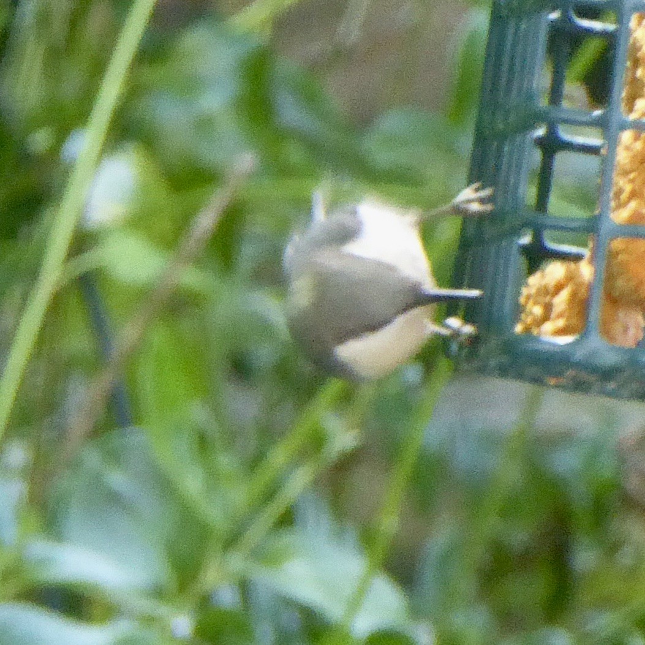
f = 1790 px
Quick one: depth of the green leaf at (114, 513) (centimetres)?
55.3 cm
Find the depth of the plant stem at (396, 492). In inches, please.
20.1 in
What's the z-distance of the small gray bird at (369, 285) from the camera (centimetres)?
52.3 cm
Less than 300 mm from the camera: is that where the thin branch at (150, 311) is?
nope
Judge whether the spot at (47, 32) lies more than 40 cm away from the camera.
yep
